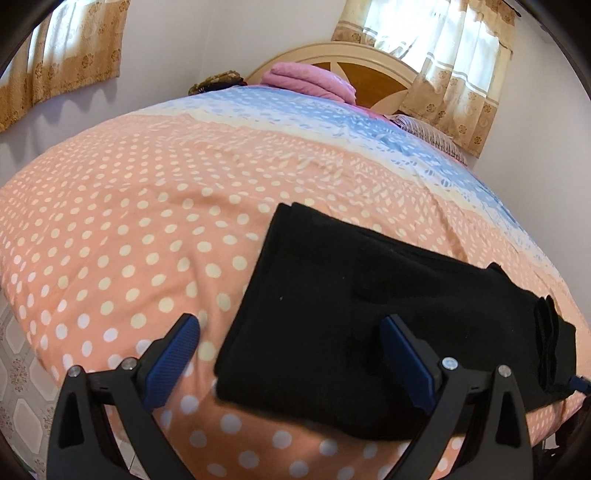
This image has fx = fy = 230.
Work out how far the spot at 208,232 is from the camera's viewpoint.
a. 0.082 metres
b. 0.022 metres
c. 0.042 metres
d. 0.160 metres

d

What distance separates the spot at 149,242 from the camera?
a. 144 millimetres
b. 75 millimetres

a

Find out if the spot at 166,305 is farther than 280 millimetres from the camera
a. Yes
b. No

b

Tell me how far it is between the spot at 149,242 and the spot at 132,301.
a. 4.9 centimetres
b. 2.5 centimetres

a

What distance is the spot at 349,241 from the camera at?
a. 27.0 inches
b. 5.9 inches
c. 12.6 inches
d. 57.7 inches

b

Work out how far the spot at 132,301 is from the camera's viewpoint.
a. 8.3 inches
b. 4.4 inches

b

